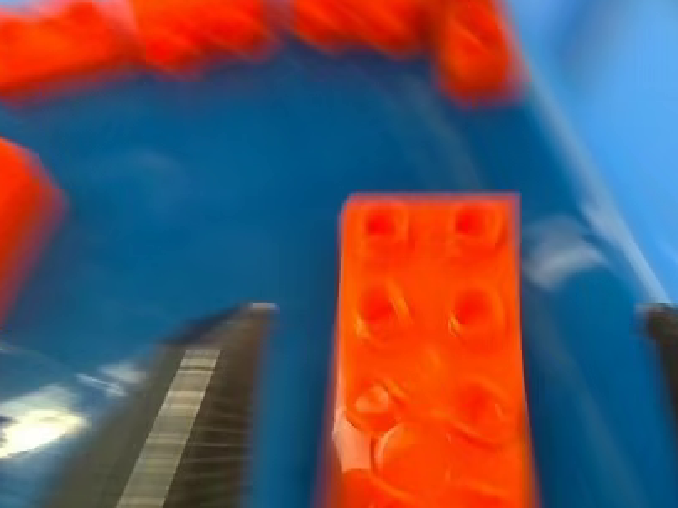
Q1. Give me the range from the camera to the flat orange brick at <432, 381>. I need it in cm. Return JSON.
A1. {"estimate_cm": 10.8}

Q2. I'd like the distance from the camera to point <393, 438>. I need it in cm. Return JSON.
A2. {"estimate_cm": 10.3}

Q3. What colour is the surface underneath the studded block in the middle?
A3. Blue.

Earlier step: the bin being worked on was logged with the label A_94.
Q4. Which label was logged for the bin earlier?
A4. A_94

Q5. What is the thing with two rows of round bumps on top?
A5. It looks like an orange toy building brick.

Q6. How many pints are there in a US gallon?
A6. 8 pints

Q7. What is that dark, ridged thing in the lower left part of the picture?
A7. It looks like one of the gripper's fingers.

